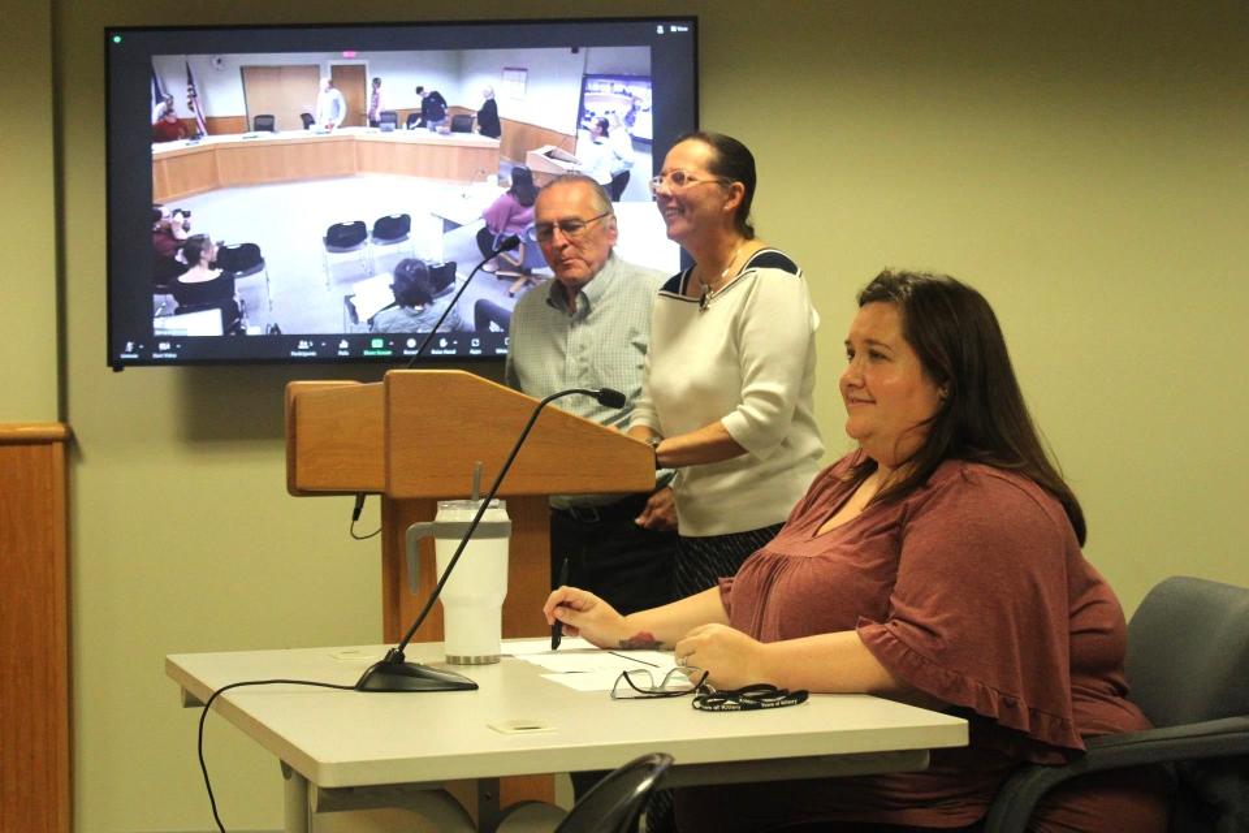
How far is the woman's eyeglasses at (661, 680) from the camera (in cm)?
326.2
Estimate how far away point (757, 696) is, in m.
3.127
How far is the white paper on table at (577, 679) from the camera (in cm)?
333.1
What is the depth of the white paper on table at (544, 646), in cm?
365.8
